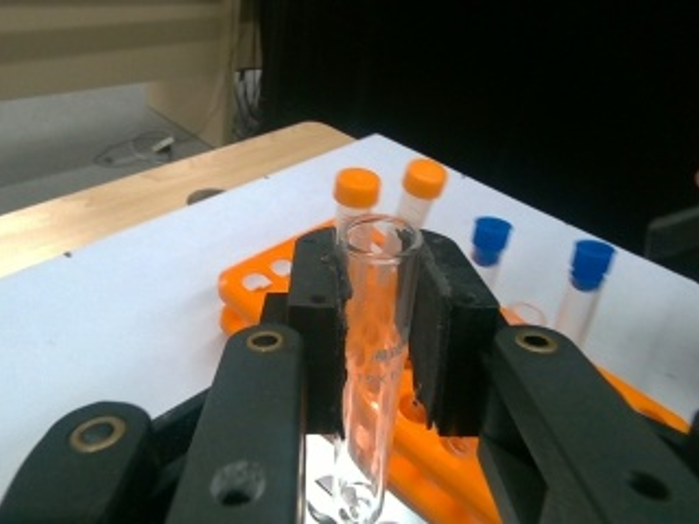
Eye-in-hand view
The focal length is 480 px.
Vertical direction in the photo, the orange cap @ 357,188 to the orange plastic rack @ 437,481: down.
Toward the orange plastic rack @ 437,481, the blue cap @ 595,252 must move in the image in this vertical direction: down.
The photo shows the blue cap @ 595,252, relative to the orange cap @ 357,188, on the right.
